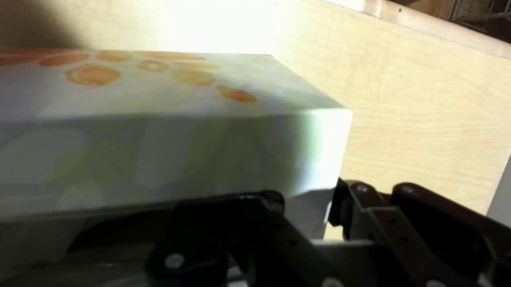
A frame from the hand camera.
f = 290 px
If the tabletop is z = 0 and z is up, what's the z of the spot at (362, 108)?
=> The spot at (362, 108) is 0.000 m above the tabletop.
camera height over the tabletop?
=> The lens's height over the tabletop is 0.294 m.
